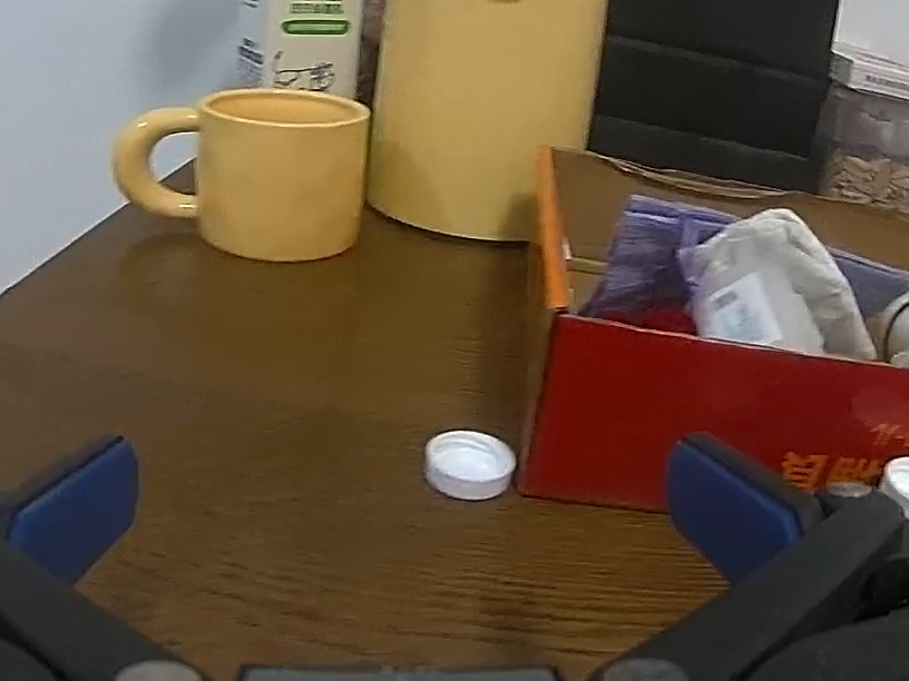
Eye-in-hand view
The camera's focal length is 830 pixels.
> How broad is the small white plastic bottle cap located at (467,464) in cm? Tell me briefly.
The small white plastic bottle cap located at (467,464): about 3.0 centimetres.
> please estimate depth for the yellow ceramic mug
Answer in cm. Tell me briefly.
41.9 centimetres.
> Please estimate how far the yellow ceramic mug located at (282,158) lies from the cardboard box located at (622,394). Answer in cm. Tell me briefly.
roughly 23.1 centimetres
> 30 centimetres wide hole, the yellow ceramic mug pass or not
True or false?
True
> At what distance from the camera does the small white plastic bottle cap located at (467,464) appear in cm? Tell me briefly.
Looks like 27.0 centimetres.
